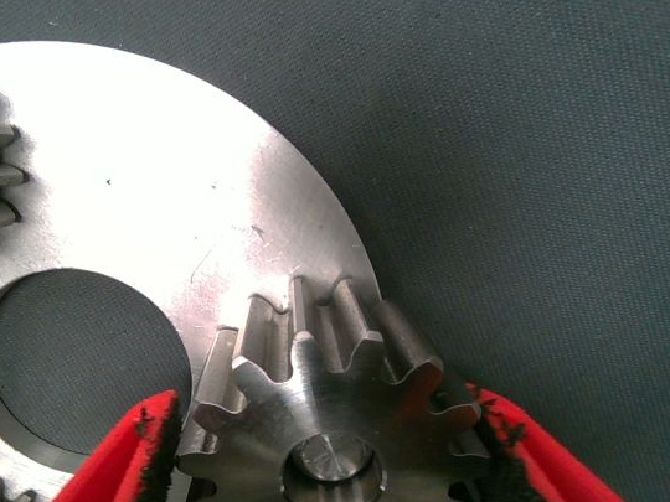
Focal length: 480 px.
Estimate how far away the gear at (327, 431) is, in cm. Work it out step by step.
Actual size ≈ 4.5 cm
Edges: (187, 431), (468, 431)
Size in pixels = 468 - 187 = 281 px
Depth = focal length * actual size / size in pixels = 480 * 4.5 / 281 = 7.7 cm
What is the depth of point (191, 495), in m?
0.08
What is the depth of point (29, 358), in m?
0.11
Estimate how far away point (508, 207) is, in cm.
10.4
